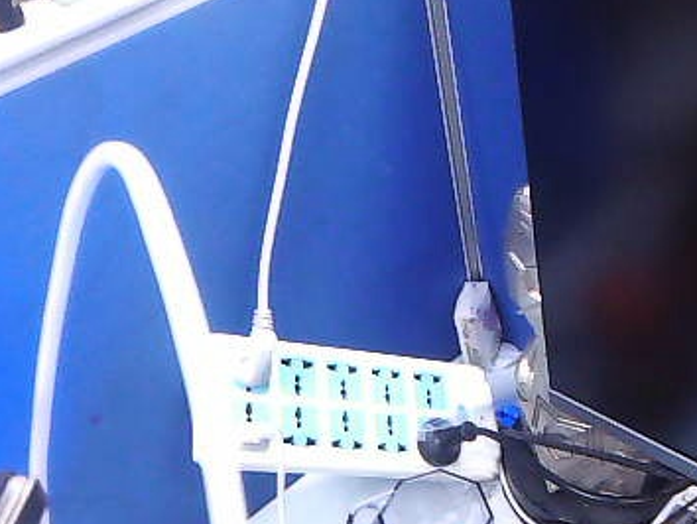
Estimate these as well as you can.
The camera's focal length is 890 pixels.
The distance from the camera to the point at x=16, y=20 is 83.2 inches.
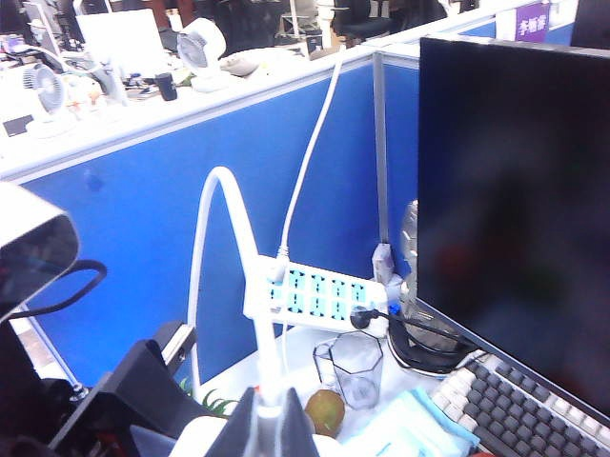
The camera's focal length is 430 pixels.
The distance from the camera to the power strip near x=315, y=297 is 28.1 inches.
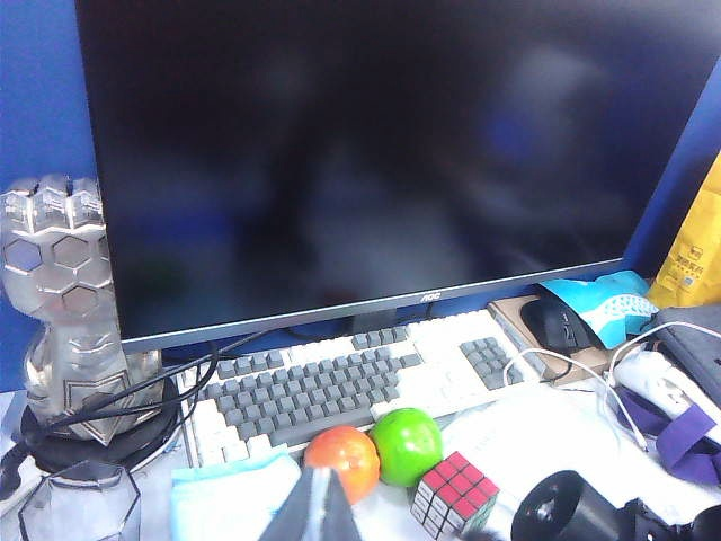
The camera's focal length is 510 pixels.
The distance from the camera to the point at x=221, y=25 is 12.5 inches.
